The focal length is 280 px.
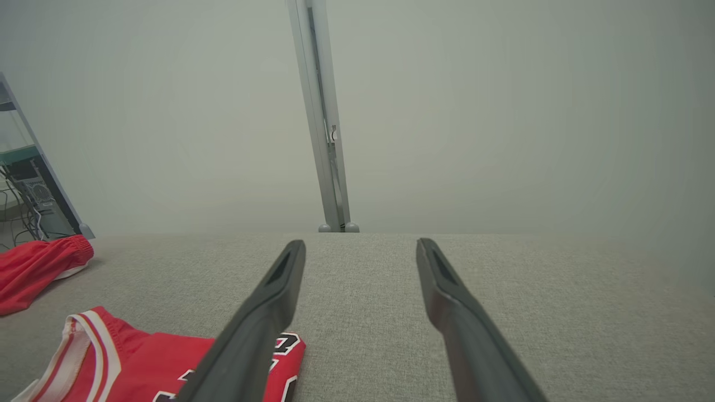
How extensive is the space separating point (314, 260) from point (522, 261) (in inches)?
10.38

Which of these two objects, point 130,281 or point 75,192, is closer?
point 130,281

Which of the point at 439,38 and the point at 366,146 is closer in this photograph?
the point at 439,38

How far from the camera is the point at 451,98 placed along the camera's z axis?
562 mm

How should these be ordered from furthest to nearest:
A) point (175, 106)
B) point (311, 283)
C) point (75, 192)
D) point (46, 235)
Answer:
point (46, 235), point (75, 192), point (175, 106), point (311, 283)

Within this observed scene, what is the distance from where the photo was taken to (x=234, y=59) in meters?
0.611

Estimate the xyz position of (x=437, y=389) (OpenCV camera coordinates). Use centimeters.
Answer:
(5.9, 12.2, 20.1)

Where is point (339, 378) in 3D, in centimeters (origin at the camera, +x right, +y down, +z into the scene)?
(-1.4, 12.1, 21.4)

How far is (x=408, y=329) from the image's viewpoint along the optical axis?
0.821 feet

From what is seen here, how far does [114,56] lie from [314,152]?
22.15 inches

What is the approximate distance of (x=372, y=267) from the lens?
1.124 feet

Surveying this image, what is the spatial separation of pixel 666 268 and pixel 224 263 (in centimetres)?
56.0

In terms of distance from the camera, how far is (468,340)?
0.067 metres

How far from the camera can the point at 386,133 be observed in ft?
2.041

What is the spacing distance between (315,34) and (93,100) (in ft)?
2.187

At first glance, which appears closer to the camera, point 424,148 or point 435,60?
point 435,60

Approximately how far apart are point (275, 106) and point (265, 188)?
216 mm

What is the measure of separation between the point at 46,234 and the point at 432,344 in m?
1.840

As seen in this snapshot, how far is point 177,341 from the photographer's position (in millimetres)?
223

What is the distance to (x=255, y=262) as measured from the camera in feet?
1.240

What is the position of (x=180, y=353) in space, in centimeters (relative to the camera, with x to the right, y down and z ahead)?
(-13.9, 10.2, 21.3)

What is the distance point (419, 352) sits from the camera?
22.8cm

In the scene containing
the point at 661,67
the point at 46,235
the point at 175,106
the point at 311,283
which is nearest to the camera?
the point at 311,283
